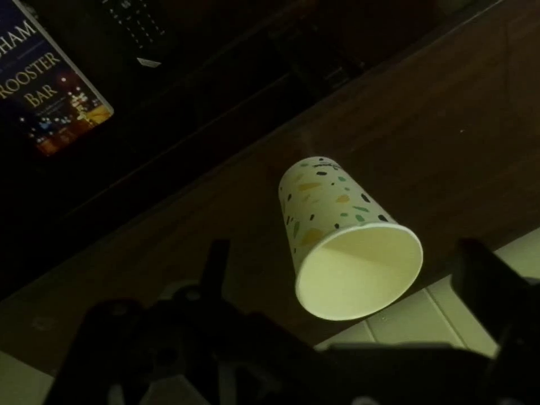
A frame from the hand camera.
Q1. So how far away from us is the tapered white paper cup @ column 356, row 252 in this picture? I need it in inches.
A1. 12.7 inches

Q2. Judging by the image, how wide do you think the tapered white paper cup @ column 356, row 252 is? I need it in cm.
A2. 7.7 centimetres

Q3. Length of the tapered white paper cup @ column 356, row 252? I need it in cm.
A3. 11.4 centimetres

